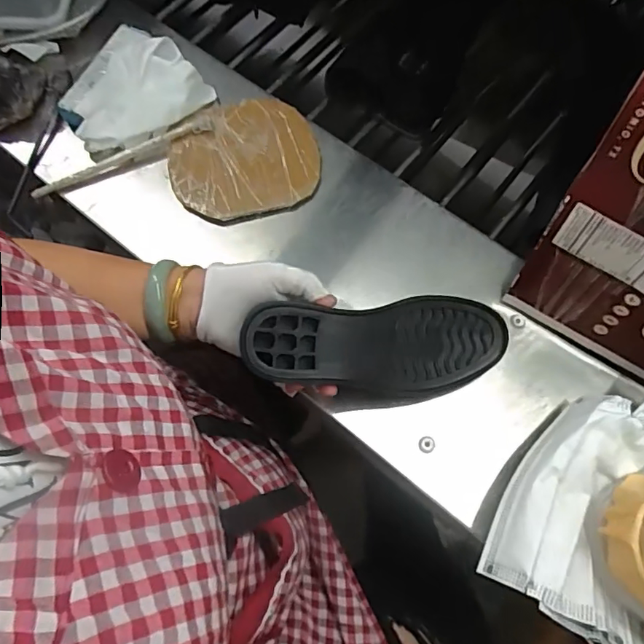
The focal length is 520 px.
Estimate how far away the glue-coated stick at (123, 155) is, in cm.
54.6
